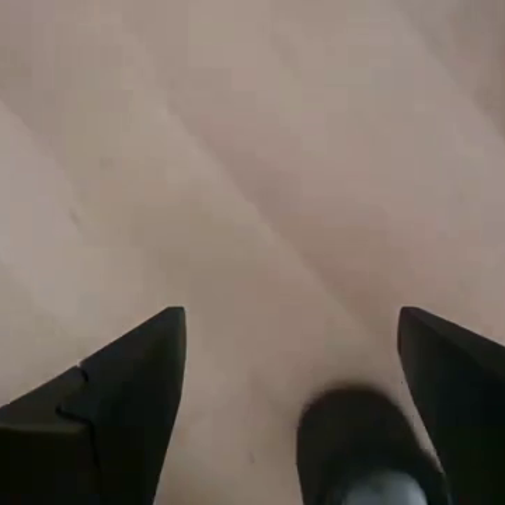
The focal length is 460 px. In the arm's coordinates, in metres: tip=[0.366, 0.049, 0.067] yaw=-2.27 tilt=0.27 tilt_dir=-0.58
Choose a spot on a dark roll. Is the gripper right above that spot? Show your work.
Dark roll: pixel (362, 442)
Going straight down, the gripper lands at: (288, 282)
Gap right in the image: about 0.023 m
Gap up in the image: about -0.050 m
Image right, in the arm's axes = (cos(yaw), sin(yaw)) = (cos(-2.27), sin(-2.27)) = (-0.644, -0.765)
Image up, in the arm's axes = (-sin(yaw), cos(yaw)) = (0.765, -0.644)
Move = gap right * image right + gap up * image up = 0.023 * (-0.644, -0.765) + (-0.050) * (0.765, -0.644) = (-0.053, 0.015) m
Target = tip + move = (0.366, 0.049) + (-0.053, 0.015) = (0.313, 0.064) m
Length of the move = sqrt((-0.053)^2 + 0.015^2) = 0.055 m
Lined up (within 0.02 m)? 0.055 >= 0.02, so no
